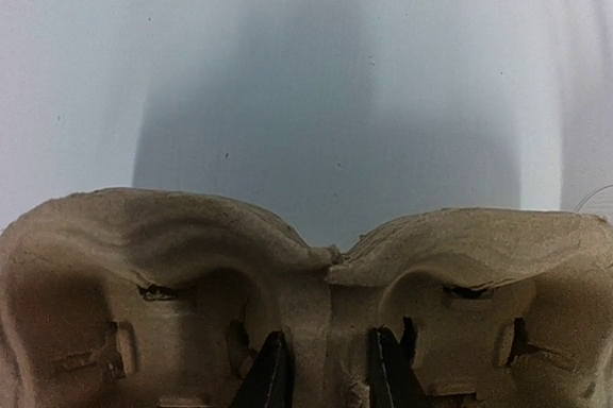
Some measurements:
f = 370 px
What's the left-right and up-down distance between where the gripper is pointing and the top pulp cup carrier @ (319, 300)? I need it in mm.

3 millimetres to the left / 21 millimetres up

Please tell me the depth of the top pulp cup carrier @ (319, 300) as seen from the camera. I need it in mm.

84 millimetres

